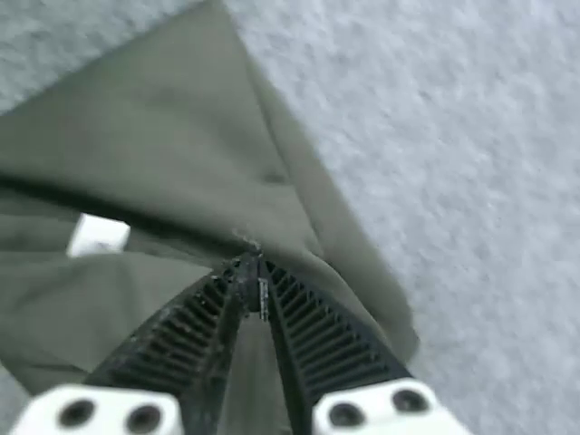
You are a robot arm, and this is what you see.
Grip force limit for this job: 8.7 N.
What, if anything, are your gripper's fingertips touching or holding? My fingertips are at a piece of dark olive-green fabric.
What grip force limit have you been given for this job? The grip force limit is 8.7 N.
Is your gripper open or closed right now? My gripper is closed, with its fingertips together.
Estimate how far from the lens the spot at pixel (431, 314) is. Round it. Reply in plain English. Somewhere near 21 centimeters.
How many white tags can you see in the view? I can see one white tag.
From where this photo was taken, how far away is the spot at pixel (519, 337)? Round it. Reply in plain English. 23 centimeters or so.
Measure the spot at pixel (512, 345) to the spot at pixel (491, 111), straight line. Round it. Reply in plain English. Close to 13 centimeters.
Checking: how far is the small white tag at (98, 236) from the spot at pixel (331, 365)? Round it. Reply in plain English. I'd say 10 centimeters.
